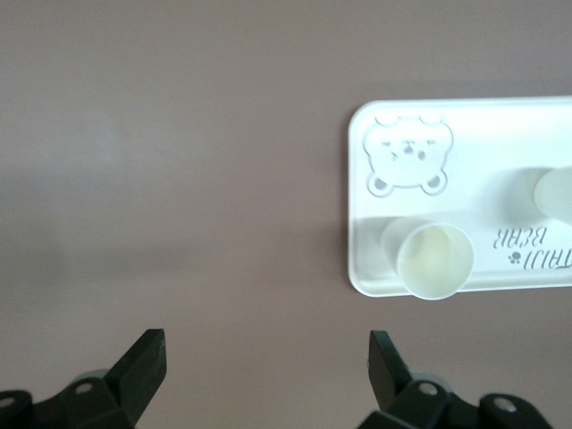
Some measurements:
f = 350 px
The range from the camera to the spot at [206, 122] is 37.4 centimeters.
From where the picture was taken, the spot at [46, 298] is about 40.2 centimeters away.
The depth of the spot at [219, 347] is 42.3 centimeters.
